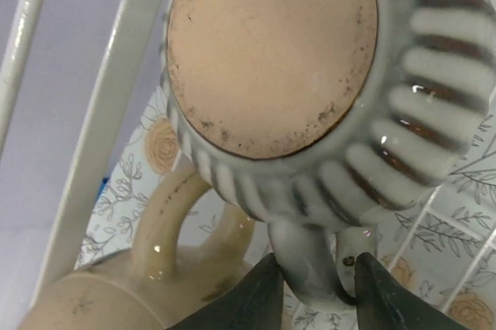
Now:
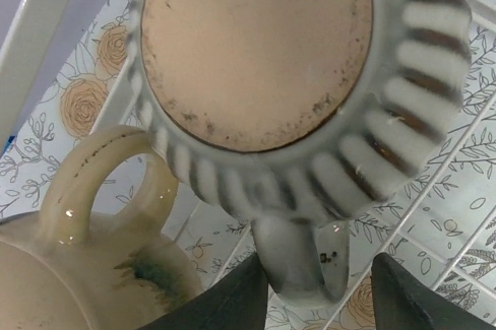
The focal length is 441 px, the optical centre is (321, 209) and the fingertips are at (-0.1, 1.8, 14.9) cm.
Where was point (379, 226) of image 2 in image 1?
[466, 239]
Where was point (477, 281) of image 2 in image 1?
out of view
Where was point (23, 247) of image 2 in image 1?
[119, 284]
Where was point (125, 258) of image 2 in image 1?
[211, 289]
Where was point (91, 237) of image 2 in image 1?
[179, 270]
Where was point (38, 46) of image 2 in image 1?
[120, 93]
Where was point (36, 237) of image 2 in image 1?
[129, 274]
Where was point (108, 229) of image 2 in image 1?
[194, 262]
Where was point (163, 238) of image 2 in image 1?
[245, 265]
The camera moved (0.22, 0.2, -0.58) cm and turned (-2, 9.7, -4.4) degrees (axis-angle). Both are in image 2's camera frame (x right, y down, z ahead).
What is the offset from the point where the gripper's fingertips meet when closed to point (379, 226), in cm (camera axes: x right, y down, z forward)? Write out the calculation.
Same point in image 1: (466, 239)
Lens distortion: small
With the camera's turn undone = (466, 239) rotated by (2, -9.7, 4.4) degrees = (385, 230)
Disparity in x = 385 − 379 = 6 px, too small to triangulate
Depth ≈ 22.3 cm
Right of the camera = (x − centre x) × depth / focal length = (379 − 321) × 22.3 / 441 = 2.9 cm
Down from the camera = (y − centre y) × depth / focal length = (226 − 209) × 22.3 / 441 = 0.9 cm
Offset = (right, down, depth) − fingertips = (2.9, 0.9, 22.3) − (-0.1, 1.8, 14.9) = (3.0, -0.9, 7.4) cm
Between the fingers? no
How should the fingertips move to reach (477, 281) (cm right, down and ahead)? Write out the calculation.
Same point in image 1: out of view, so can't triangulate
Depth ≈ 21.3 cm
Right of the camera = (x − centre x) × depth / focal length = (477 − 321) × 21.3 / 441 = 7.5 cm
Down from the camera = (y − centre y) × depth / focal length = (281 − 209) × 21.3 / 441 = 3.5 cm
Offset = (right, down, depth) − fingertips = (7.5, 3.5, 21.3) − (-0.1, 1.8, 14.9) = (7.6, 1.7, 6.4) cm
Between the fingers? no
